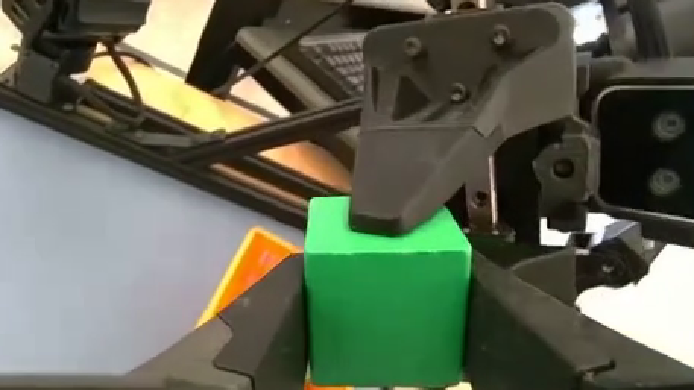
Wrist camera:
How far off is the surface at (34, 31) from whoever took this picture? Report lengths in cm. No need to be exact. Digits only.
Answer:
39
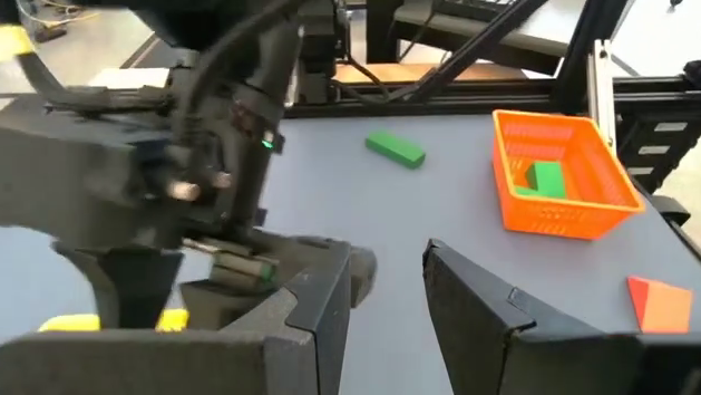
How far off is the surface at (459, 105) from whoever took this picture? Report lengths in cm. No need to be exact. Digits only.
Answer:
52
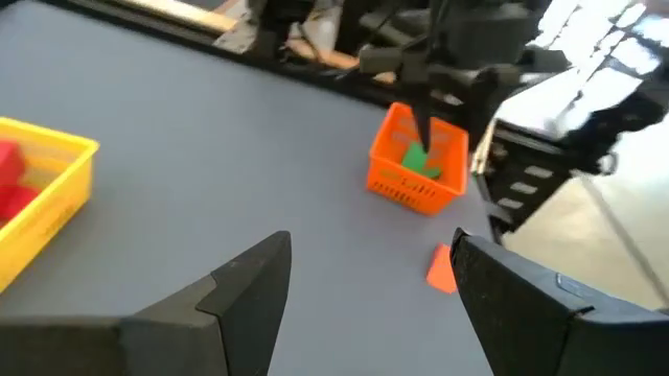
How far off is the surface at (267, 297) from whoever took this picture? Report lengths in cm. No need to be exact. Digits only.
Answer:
9
